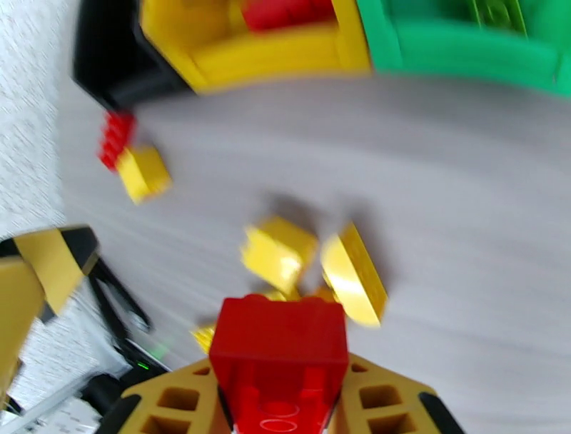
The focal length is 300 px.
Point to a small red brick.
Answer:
(114, 140)

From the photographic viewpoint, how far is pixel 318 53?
137mm

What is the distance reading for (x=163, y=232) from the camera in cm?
29.8

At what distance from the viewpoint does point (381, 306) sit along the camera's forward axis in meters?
0.188

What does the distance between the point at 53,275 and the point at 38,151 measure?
1.578 ft

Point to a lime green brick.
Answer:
(499, 15)

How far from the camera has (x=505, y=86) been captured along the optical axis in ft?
0.403

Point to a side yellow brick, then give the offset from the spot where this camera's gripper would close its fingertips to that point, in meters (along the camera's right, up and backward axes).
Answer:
[143,172], offset (-0.128, 0.092, -0.156)

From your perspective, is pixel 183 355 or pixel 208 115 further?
pixel 183 355

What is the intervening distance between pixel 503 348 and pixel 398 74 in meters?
0.213

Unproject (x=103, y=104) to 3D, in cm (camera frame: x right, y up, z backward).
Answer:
(-16.8, 10.8, -22.6)

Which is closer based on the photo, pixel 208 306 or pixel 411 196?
pixel 411 196

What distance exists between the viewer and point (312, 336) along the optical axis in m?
0.062

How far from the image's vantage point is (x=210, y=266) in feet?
0.911

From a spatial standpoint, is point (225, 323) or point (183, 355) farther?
point (183, 355)

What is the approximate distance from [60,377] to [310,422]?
83.9 cm

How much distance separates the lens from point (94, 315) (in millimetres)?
509

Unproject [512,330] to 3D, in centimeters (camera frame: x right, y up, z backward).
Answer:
(17.0, -8.1, -15.9)

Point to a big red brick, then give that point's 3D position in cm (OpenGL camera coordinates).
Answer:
(278,343), at (-0.1, -2.7, -6.2)

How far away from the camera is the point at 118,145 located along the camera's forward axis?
0.890 ft

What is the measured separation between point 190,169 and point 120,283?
0.247 meters
